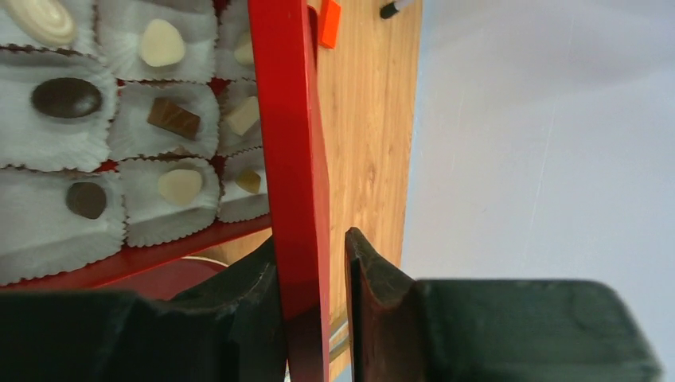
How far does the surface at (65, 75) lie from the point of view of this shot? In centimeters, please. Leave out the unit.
21.8
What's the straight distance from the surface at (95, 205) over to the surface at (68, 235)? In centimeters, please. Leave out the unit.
2.5
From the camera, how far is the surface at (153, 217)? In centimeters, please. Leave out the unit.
28.3
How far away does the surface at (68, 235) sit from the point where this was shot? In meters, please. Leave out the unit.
0.235
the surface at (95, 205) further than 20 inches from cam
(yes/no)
No
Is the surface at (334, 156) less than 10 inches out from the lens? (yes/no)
No
